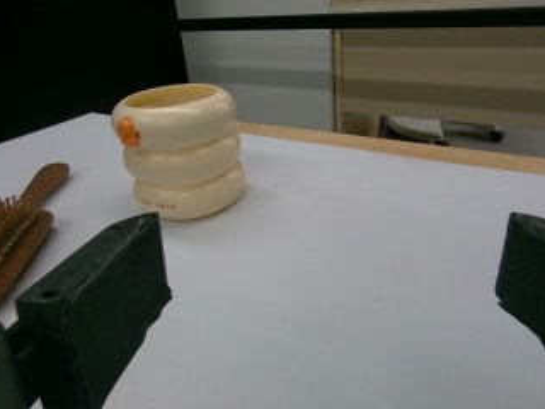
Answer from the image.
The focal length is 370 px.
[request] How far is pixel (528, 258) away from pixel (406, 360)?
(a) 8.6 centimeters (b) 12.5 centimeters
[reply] b
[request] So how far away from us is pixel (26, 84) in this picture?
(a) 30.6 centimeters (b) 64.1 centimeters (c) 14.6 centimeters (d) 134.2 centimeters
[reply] d
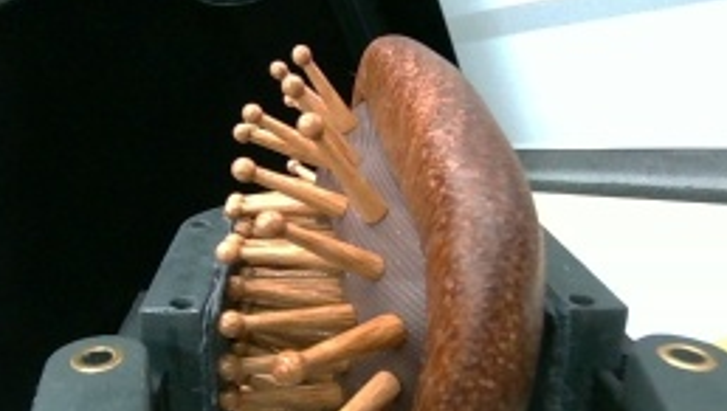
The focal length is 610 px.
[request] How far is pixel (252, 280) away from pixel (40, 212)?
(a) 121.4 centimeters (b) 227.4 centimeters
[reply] a
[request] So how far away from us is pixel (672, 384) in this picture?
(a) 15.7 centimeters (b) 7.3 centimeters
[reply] b
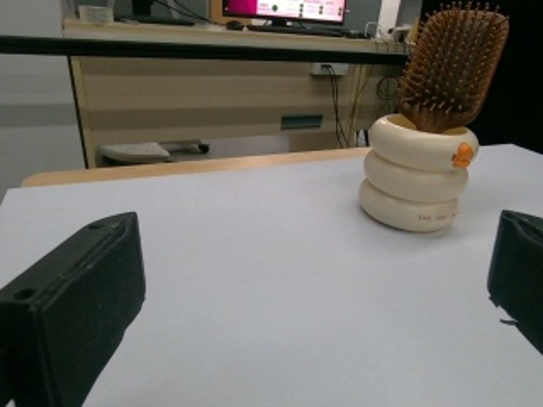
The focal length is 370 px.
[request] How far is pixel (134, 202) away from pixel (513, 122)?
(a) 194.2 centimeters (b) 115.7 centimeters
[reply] b
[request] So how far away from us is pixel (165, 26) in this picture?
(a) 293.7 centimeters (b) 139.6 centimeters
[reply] b
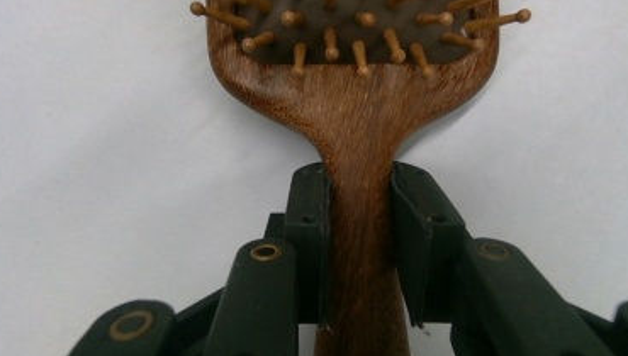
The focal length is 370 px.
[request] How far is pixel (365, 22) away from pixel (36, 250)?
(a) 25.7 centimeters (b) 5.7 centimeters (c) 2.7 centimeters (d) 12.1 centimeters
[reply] d
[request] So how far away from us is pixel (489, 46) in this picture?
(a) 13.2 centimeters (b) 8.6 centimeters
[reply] b
